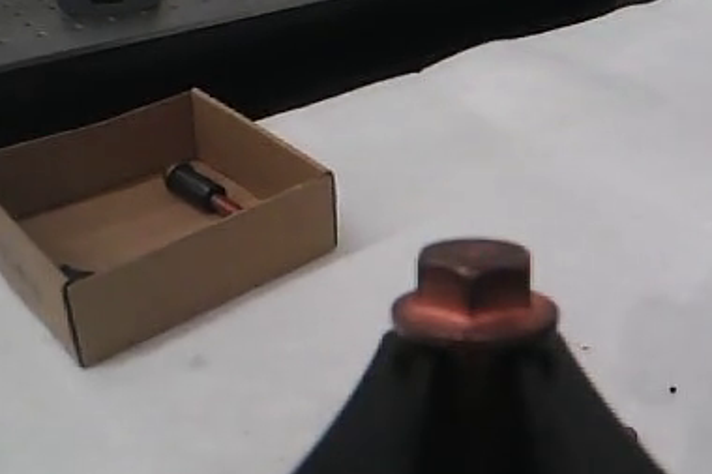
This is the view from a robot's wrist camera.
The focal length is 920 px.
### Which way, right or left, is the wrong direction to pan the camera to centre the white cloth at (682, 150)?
left

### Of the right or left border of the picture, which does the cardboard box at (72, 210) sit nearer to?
left

